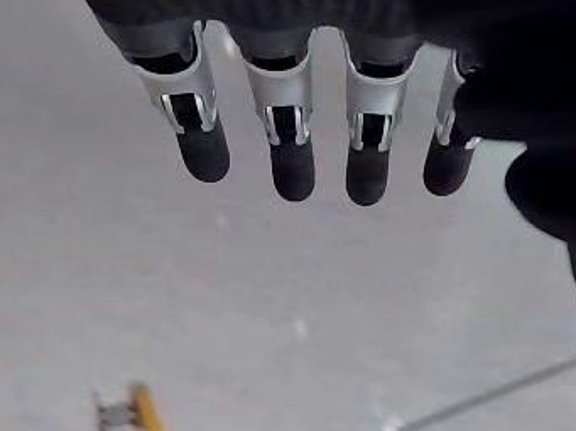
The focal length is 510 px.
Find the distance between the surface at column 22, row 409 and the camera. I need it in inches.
around 25.3 inches
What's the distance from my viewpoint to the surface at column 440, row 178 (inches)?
around 7.5 inches
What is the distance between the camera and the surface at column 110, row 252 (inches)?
around 36.2 inches
